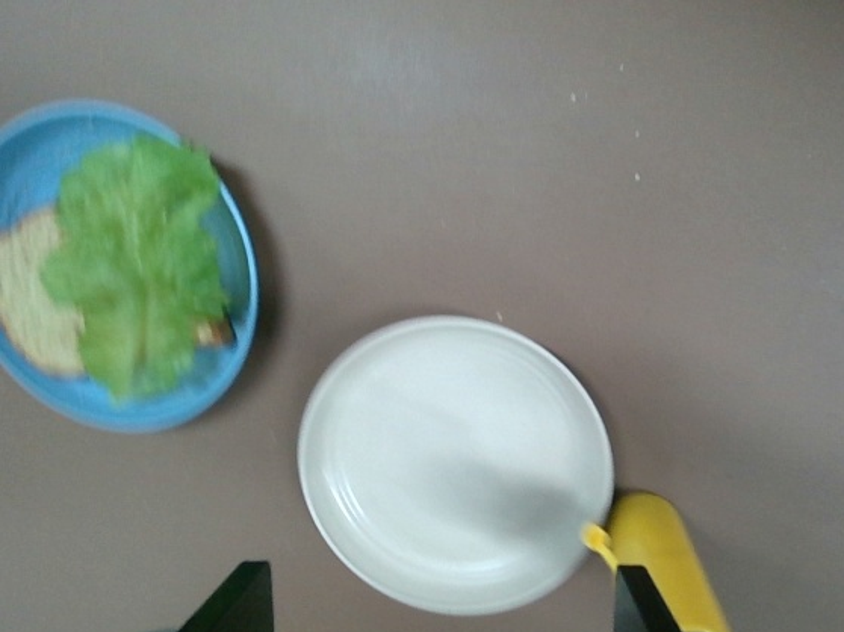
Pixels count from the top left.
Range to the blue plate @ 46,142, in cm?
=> 35.2
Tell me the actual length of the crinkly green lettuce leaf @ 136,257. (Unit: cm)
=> 15.3
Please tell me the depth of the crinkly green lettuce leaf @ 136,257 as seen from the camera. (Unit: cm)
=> 34.0
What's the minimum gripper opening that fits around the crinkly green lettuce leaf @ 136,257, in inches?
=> 4.2
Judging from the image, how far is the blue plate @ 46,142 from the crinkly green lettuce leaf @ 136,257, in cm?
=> 9.6
